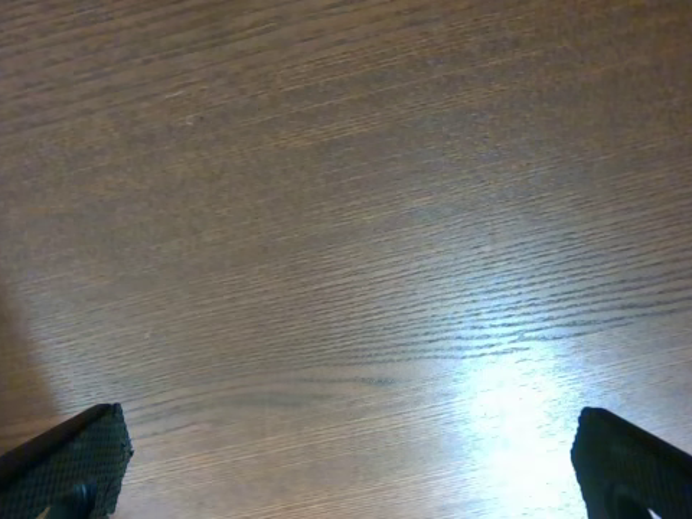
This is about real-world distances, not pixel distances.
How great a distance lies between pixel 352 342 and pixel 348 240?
5.6 cm

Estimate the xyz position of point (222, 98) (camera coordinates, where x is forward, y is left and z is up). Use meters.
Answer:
(0.205, 0.054, 0.071)

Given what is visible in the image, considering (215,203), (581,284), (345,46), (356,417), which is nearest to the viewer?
(345,46)

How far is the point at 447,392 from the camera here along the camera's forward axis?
26.0 cm

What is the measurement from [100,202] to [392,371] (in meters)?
0.17

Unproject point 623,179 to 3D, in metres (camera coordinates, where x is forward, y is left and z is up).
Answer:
(0.225, -0.134, 0.039)

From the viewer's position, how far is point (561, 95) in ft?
0.69

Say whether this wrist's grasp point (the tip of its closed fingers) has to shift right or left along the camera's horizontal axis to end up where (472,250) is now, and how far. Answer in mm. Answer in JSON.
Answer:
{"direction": "right", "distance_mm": 63}

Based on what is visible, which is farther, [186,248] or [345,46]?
[186,248]

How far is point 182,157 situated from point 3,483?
17.0 cm

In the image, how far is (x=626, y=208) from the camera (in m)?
0.23

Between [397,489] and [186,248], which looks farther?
[397,489]

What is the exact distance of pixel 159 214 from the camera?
22.1 cm

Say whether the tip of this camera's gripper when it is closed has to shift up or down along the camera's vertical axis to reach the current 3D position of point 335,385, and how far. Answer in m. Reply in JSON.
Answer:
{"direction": "down", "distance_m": 0.034}

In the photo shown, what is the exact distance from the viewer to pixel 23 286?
0.23 meters

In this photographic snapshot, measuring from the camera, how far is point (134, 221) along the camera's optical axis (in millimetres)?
221

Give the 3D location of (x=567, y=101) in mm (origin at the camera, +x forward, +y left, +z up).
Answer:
(212, -101, 72)

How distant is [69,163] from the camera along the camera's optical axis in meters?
0.21

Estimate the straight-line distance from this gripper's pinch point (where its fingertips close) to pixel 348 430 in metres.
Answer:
0.18

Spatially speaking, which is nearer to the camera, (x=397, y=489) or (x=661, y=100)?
(x=661, y=100)

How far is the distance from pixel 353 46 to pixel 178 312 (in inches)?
6.01

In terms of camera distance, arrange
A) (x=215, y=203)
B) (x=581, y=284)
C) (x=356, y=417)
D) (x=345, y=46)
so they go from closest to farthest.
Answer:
1. (x=345, y=46)
2. (x=215, y=203)
3. (x=581, y=284)
4. (x=356, y=417)

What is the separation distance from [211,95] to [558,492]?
0.986 feet

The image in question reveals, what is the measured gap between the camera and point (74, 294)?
0.762 ft

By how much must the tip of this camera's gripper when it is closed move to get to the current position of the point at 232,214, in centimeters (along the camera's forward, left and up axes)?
(12.7, 5.4, 5.6)

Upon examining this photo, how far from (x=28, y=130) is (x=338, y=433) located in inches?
8.52

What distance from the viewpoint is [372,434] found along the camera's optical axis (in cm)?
26.8
